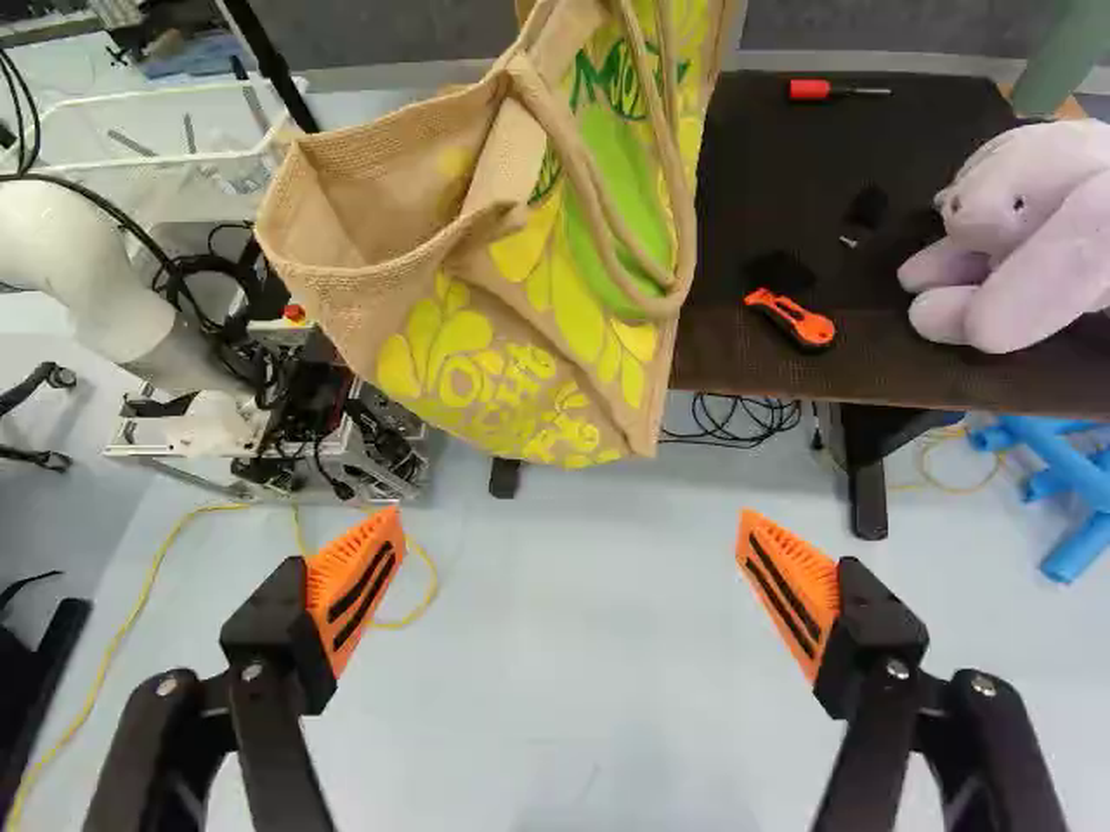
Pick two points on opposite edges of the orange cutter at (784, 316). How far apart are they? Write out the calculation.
Actual size ≈ 10.7 cm
Endpoints: (744, 297), (833, 341)
Size in pixels = √((833 - 744)² + (341 - 297)²) = 99 px
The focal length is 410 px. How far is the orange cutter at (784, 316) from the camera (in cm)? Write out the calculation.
Depth = focal length × actual size / size in pixels = 410 × 10.7 / 99 = 44.3 cm
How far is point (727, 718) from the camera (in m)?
0.84
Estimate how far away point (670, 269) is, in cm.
43.7
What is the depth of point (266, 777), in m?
0.08
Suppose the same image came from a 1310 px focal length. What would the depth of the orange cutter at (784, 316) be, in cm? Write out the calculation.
Depth = focal length × actual size / size in pixels = 1310 × 10.7 / 99 = 141.6 cm
